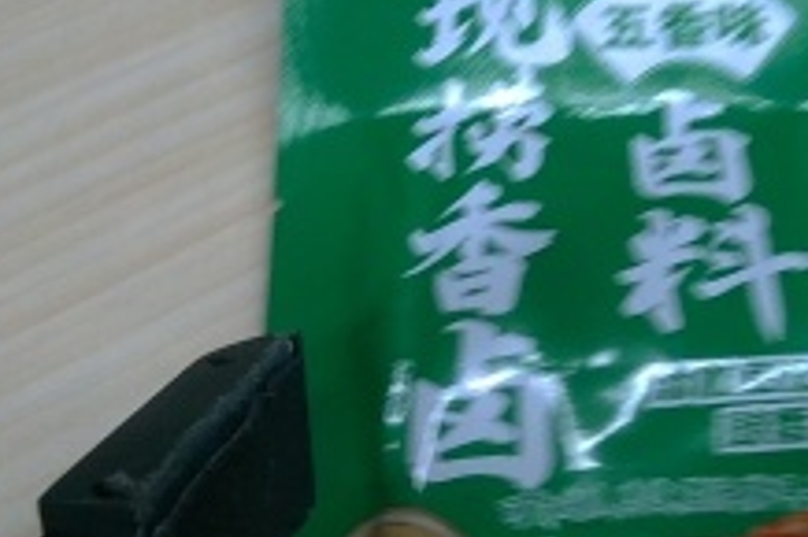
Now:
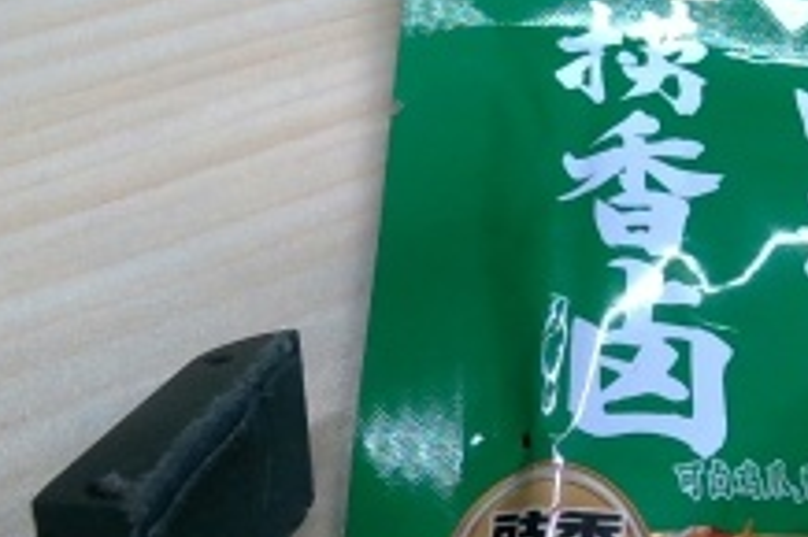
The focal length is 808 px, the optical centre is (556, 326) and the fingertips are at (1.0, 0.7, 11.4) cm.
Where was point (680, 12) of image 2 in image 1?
[526, 79]
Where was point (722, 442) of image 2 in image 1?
[547, 473]
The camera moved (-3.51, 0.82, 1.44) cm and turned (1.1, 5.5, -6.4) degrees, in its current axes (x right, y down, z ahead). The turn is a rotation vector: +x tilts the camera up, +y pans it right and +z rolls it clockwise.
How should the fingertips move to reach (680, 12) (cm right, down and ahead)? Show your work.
Same point in image 1: (526, 79)
Lens distortion: small
Without the rotation = (526, 79) rotated by (-1.1, -5.5, 6.4) degrees = (475, 88)
Parallax in x = 475 − 680 = -205 px
Pixels from centre = 475 − 556 = -81 px
Depth = (focal length × move right − pixels from centre × move ahead) / parallax = (808 × (-3.51) − (-81) × 1.44) / (-205) = (-2836.08 − (-116.64)) / (-205) = -2719.44 / (-205) = 13.3 cm
Right of the camera = (x − centre x) × depth / focal length = (680 − 556) × 13.3 / 808 = 2.0 cm
Down from the camera = (y − centre y) × depth / focal length = (12 − 326) × 13.3 / 808 = -5.2 cm
Offset = (right, down, depth) − fingertips = (2.0, -5.2, 13.3) − (1.0, 0.7, 11.4) = (1.0, -5.9, 1.9) cm
Between the fingers? no
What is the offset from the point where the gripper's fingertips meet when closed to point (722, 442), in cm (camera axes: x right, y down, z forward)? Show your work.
Same point in image 1: (547, 473)
Lens distortion: small
Without the rotation = (547, 473) rotated by (-1.1, -5.5, 6.4) degrees = (452, 484)
Parallax in x = 452 − 722 = -270 px
Pixels from centre = 452 − 556 = -104 px
Depth = (focal length × move right − pixels from centre × move ahead) / parallax = (808 × (-3.51) − (-104) × 1.44) / (-270) = (-2836.08 − (-149.76)) / (-270) = -2686.32 / (-270) = 9.9 cm
Right of the camera = (x − centre x) × depth / focal length = (722 − 556) × 9.9 / 808 = 2.0 cm
Down from the camera = (y − centre y) × depth / focal length = (442 − 326) × 9.9 / 808 = 1.4 cm
Offset = (right, down, depth) − fingertips = (2.0, 1.4, 9.9) − (1.0, 0.7, 11.4) = (1.0, 0.7, -1.5) cm
Between the fingers? yes
